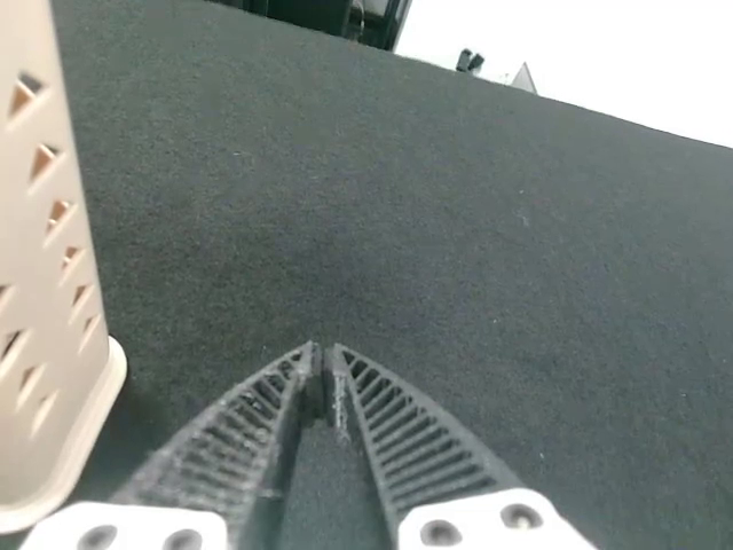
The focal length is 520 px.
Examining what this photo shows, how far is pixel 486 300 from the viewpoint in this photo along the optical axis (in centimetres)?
28.2

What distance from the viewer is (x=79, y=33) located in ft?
1.126

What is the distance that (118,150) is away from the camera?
286mm

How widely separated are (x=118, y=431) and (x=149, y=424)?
0.011 meters

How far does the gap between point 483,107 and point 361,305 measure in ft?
0.779

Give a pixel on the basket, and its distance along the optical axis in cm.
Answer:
[40, 288], 12.8 cm

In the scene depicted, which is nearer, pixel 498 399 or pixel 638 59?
pixel 498 399

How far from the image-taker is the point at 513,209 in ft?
1.122

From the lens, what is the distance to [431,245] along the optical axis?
0.300 metres

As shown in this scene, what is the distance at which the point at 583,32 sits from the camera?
128.8 cm

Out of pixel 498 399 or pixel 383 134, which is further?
pixel 383 134

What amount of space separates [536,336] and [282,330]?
13.3cm

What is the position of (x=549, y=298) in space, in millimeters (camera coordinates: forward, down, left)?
(295, 18, -107)

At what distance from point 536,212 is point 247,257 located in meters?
0.196

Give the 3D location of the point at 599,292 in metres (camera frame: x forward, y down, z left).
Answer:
(0.308, 0.015, -0.141)

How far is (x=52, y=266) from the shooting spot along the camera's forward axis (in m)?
0.131

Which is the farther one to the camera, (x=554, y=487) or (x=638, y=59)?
(x=638, y=59)

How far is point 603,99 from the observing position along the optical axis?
1228mm
